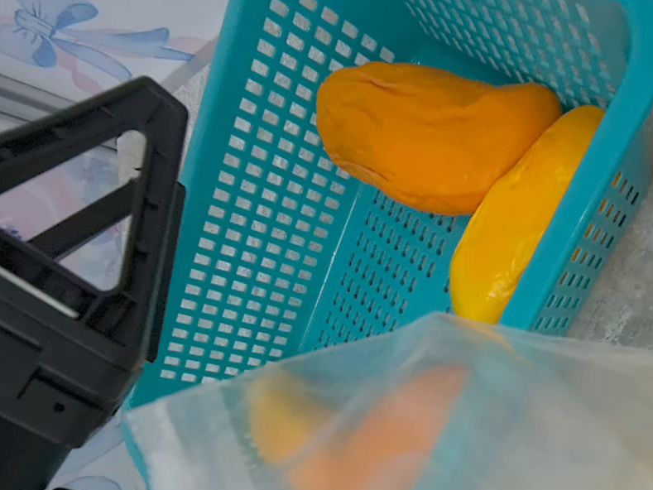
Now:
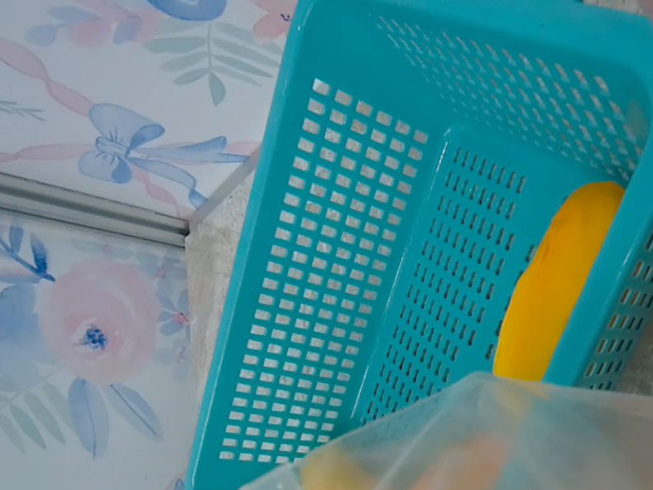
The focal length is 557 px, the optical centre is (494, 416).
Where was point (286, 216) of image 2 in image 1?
[242, 124]
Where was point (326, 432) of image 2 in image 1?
[274, 358]
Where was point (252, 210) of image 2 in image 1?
[204, 114]
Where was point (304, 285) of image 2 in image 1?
[257, 201]
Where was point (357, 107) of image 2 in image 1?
[323, 13]
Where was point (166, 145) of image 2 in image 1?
[99, 29]
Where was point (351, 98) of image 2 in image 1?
[316, 2]
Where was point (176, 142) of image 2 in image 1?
[111, 28]
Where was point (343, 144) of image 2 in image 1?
[306, 52]
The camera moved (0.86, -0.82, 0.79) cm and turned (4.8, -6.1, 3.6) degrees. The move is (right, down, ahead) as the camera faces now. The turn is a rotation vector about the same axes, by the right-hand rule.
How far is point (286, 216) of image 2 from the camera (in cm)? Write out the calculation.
In image 1: (242, 124)
Lens distortion: small, but non-square pixels can throw off triangulation
Depth by eye ≈ 36.3 cm
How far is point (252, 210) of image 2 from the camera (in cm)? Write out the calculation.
In image 1: (204, 114)
Lens distortion: small, but non-square pixels can throw off triangulation
Depth by eye ≈ 35.4 cm
